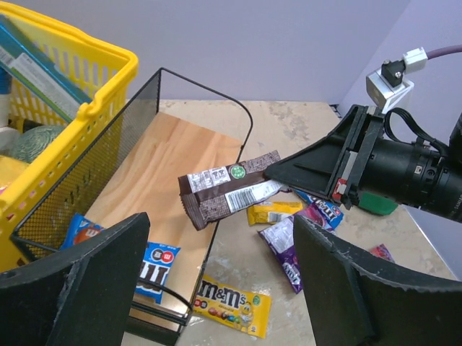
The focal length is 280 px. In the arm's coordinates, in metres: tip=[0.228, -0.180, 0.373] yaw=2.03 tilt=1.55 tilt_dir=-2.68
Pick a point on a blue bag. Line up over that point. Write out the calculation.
Blue bag: pixel (156, 264)
Spot straight below the gripper: (177, 316)
Error right in the picture ≈ -0.031 m
Error up in the picture ≈ 0.042 m
Picture right, in the arm's axes = (cos(yaw), sin(yaw)) = (cos(2.03), sin(2.03)) = (-0.443, 0.896)
Picture up, in the arm's axes = (-sin(yaw), cos(yaw)) = (-0.896, -0.443)
Move = error right × picture right + error up × picture up = -0.031 × (-0.443, 0.896) + 0.042 × (-0.896, -0.443) = (-0.024, -0.046) m
New position = tip + move = (0.228, -0.180) + (-0.024, -0.046) = (0.204, -0.226) m
Length of the move = √((-0.024)² + (-0.046)²) = 0.052 m
Lined up before moving (within 0.02 m)? 0.052 ≥ 0.02, so no
